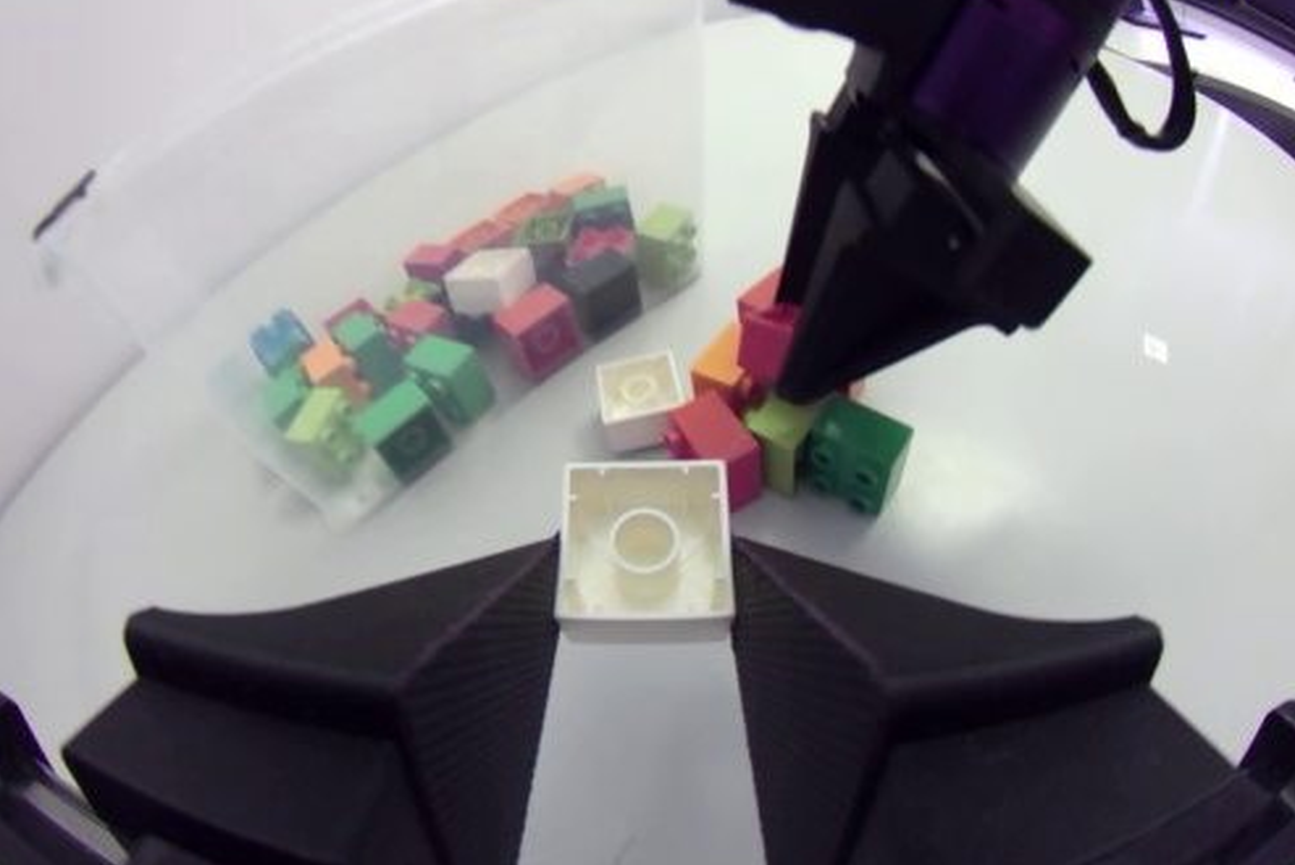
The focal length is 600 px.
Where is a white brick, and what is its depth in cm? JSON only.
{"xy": [647, 529], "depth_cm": 10.8}
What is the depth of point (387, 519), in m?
0.239
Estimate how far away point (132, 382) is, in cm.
38.5
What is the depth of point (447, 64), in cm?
15.0
